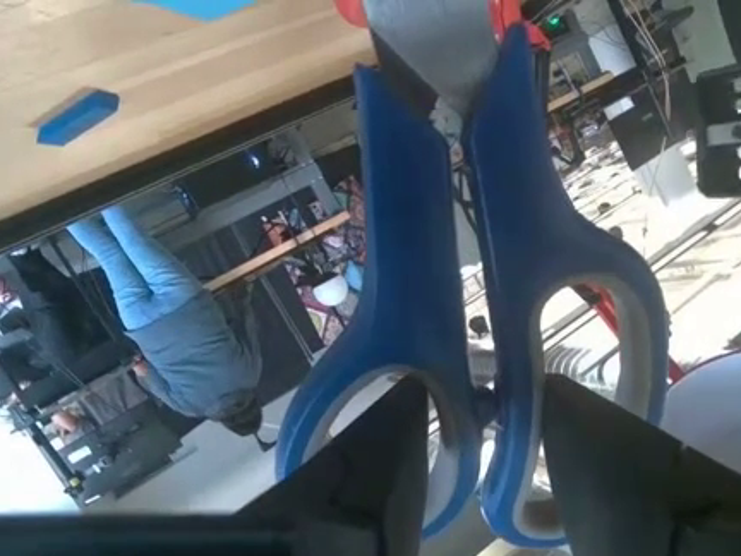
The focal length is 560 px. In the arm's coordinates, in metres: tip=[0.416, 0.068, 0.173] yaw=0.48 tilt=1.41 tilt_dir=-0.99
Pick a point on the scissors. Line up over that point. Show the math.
Scissors: at (453, 48)
Going straight down, the gripper lands at: (463, 387)
Gap right in the picture ≈ 0.029 m
Gap up in the picture ≈ 0.000 m
Picture right, in the arm's axes = (cos(yaw), sin(yaw)) = (cos(0.48), sin(0.48)) = (0.887, 0.462)
Picture up, in the arm's axes = (-sin(yaw), cos(yaw)) = (-0.462, 0.887)
Move = gap right × picture right + gap up × picture up = 0.029 × (0.887, 0.462) + 0.000 × (-0.462, 0.887) = (0.026, 0.013) m
Target = tip + move = (0.416, 0.068) + (0.026, 0.013) = (0.442, 0.081) m
Distance to move = √(0.026² + 0.013²) = 0.029 m
Already lined up (within 0.02 m)? 0.029 ≥ 0.02, so no
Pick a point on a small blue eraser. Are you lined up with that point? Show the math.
Small blue eraser: at (91, 108)
Going straight down, the gripper lands at: (463, 387)
Gap right in the picture ≈ -0.127 m
Gap up in the picture ≈ -0.240 m (measured parallel to the ground, though from here the point appears above the landing spot)
Picture right, in the arm's axes = (cos(yaw), sin(yaw)) = (cos(0.48), sin(0.48)) = (0.887, 0.462)
Picture up, in the arm's axes = (-sin(yaw), cos(yaw)) = (-0.462, 0.887)
Move = gap right × picture right + gap up × picture up = -0.127 × (0.887, 0.462) + (-0.240) × (-0.462, 0.887) = (-0.002, -0.272) m
Target = tip + move = (0.416, 0.068) + (-0.002, -0.272) = (0.414, -0.204) m
Distance to move = √((-0.002)² + (-0.272)²) = 0.272 m
Lined up (within 0.02 m)? 0.272 ≥ 0.02, so no
